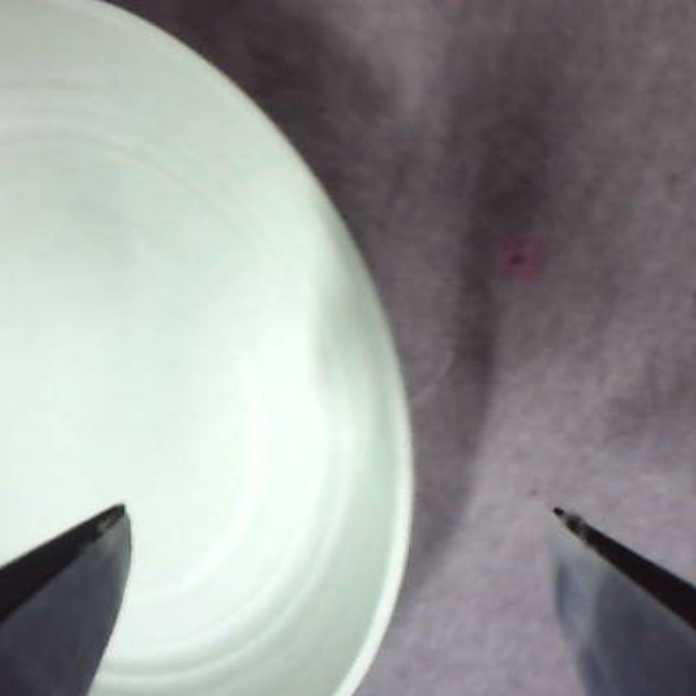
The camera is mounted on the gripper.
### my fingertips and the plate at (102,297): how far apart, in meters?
0.098

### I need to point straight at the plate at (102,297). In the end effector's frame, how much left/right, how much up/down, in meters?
left by 0.064, then up by 0.025

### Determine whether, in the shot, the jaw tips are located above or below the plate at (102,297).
below

